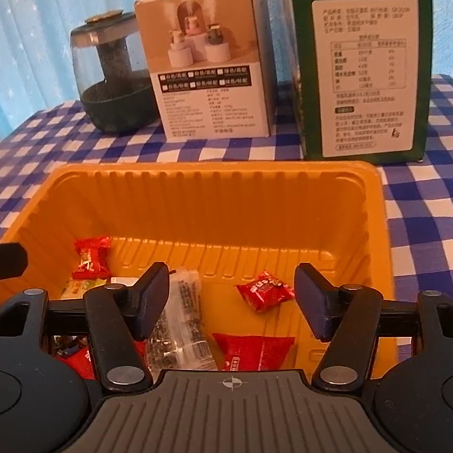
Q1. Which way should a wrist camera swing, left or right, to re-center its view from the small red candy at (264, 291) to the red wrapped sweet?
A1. left

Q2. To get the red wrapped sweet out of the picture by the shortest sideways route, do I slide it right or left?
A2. left

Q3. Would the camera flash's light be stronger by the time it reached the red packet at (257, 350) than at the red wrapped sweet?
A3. yes

